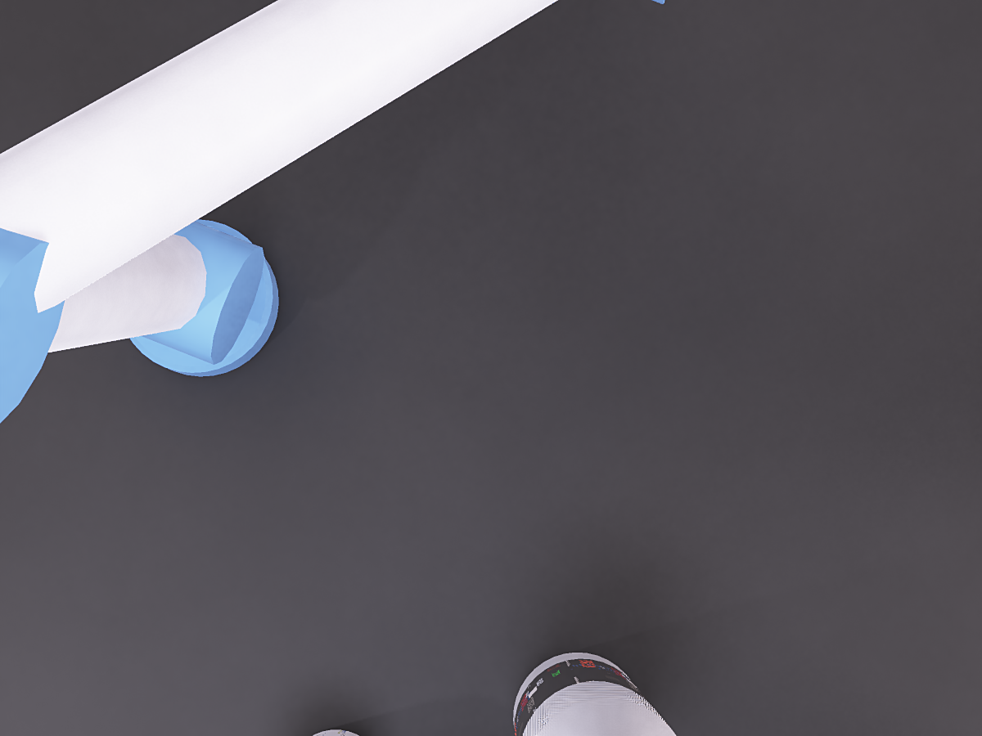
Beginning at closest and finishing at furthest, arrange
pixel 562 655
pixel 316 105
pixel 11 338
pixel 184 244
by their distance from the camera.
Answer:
pixel 11 338 → pixel 316 105 → pixel 184 244 → pixel 562 655

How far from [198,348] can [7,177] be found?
33.1 centimetres

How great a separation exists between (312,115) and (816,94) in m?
0.517

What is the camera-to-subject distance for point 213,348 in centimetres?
85.5

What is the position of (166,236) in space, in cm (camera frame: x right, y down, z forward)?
(-13.4, -5.4, 57.4)

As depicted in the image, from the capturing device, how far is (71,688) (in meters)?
0.944

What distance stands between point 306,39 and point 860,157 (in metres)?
0.530

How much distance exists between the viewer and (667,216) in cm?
97.8

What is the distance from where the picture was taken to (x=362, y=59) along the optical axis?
58.4cm

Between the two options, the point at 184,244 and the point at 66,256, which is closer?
the point at 66,256

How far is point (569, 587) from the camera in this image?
0.952 metres

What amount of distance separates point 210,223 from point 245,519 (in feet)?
0.669

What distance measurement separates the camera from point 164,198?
1.810ft

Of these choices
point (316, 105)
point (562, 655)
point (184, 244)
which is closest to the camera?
point (316, 105)

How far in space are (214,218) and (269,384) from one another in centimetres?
12.4

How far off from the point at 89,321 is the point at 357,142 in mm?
369

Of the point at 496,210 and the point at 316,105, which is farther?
the point at 496,210

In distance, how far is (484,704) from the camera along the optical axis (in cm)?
94.4

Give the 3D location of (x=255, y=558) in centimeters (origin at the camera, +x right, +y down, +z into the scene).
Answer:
(-16.1, 13.1, 95.3)

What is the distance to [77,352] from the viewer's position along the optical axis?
38.04 inches

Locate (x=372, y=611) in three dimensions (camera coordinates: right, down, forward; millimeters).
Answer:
(-81, 166, 950)

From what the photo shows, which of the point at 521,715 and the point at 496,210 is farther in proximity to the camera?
the point at 496,210

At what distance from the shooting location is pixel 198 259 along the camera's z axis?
83.4 cm
